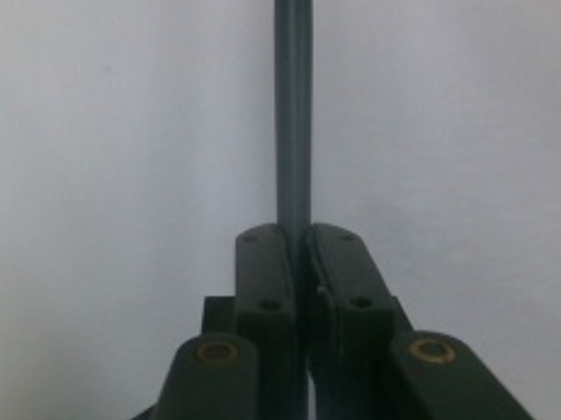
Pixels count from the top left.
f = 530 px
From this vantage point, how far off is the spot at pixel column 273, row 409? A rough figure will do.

About 7cm.

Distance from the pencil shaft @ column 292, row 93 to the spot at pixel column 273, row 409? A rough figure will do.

About 5cm.

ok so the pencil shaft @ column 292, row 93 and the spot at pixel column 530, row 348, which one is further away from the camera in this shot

The spot at pixel column 530, row 348.

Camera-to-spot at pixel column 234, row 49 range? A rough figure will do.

About 14cm.

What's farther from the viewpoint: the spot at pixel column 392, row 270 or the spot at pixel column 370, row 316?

The spot at pixel column 392, row 270.

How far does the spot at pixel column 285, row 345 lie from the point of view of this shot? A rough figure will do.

About 7cm.

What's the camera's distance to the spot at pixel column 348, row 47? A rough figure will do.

About 14cm.

